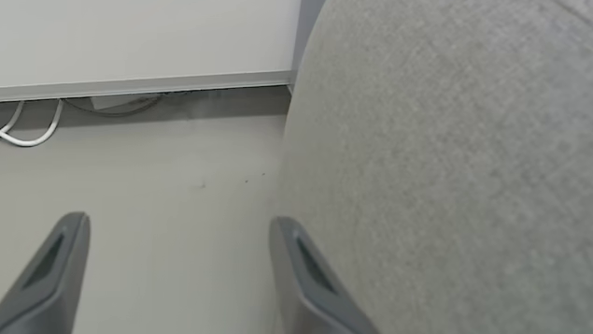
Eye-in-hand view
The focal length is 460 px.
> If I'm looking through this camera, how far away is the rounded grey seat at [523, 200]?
Looks like 12.7 centimeters.
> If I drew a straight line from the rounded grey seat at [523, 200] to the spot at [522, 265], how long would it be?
I get 1.6 centimeters.
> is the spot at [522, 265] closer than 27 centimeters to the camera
Yes.
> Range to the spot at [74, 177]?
That's 53.6 centimeters.
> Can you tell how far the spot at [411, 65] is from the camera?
18.6 centimeters from the camera.
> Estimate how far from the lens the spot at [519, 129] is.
13.6 centimeters or so.
